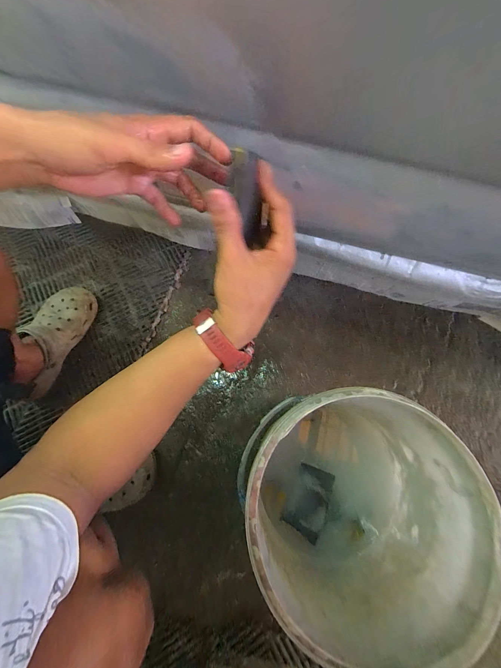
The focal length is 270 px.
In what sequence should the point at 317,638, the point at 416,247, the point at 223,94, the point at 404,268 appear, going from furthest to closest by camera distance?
the point at 404,268, the point at 416,247, the point at 317,638, the point at 223,94

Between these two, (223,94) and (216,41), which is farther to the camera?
(223,94)

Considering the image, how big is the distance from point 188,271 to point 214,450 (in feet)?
1.509

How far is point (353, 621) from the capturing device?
34.1 cm

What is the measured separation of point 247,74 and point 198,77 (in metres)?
0.048

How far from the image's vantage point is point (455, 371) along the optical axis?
2.165 feet

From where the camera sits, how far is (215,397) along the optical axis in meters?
0.650

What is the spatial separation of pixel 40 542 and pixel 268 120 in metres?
0.426

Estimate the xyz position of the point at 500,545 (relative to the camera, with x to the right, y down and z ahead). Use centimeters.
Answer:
(28.2, 23.8, 30.2)

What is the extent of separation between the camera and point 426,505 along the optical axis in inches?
16.84

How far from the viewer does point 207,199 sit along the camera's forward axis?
0.233m

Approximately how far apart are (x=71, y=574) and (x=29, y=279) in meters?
0.730

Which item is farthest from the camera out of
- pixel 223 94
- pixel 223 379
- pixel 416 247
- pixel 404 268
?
pixel 223 379

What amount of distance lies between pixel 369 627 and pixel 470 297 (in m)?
0.502

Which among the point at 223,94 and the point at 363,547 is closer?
the point at 223,94

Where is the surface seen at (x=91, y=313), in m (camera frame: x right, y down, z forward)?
(-0.389, -0.049, 0.652)

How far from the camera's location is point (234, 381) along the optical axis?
25.98 inches

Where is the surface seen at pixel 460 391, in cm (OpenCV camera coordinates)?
(50.8, 13.9, 64.4)

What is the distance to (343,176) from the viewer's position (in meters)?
0.315

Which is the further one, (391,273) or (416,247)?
(391,273)

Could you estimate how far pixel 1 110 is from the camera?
0.198 metres

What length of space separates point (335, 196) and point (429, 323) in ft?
1.704

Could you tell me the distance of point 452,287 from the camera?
0.448 meters
